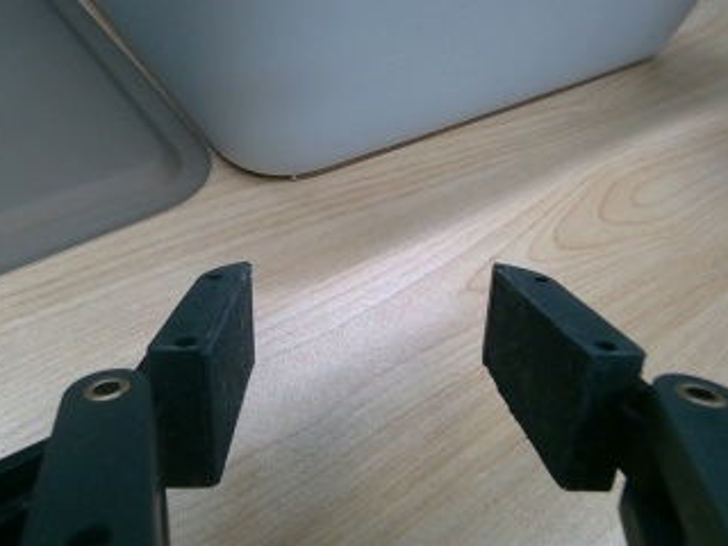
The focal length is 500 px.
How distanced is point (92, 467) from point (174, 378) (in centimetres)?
1.9

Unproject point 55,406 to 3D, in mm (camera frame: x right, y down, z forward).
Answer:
(-76, 33, 115)

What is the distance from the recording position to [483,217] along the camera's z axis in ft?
0.623

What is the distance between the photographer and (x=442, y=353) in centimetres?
14.7

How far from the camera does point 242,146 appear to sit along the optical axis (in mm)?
166

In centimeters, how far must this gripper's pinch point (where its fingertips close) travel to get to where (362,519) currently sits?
5.0

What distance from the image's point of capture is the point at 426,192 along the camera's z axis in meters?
0.193

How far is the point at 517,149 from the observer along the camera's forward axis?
22.4 cm

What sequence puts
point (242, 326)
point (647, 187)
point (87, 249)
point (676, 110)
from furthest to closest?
point (676, 110), point (647, 187), point (87, 249), point (242, 326)

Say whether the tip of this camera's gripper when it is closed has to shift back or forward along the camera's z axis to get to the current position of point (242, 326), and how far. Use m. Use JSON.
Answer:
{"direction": "back", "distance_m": 0.021}

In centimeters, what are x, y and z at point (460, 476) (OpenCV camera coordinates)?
(2.4, 5.1, 12.5)

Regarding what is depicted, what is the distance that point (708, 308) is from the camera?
0.594 feet

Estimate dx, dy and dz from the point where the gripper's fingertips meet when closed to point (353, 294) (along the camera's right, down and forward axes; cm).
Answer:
(-0.4, -0.1, 4.1)

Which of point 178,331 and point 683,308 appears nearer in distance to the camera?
point 178,331

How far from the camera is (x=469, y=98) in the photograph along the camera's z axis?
0.212 m

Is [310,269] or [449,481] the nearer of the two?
[449,481]

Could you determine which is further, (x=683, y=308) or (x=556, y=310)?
(x=683, y=308)

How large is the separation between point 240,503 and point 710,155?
263 millimetres

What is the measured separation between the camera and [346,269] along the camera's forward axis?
16.1 centimetres

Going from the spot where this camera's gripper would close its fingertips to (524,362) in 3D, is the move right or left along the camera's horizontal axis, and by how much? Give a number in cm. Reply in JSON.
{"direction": "right", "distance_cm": 2.8}

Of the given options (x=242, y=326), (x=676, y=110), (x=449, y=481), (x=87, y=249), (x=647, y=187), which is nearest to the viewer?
(x=242, y=326)

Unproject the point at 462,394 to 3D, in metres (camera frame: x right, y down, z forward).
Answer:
(0.027, 0.034, 0.140)

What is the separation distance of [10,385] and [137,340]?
0.103 feet

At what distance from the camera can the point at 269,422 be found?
124 millimetres

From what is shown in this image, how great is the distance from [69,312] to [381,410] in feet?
0.295

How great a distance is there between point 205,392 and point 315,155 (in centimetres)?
12.2

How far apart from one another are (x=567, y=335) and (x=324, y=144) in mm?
121
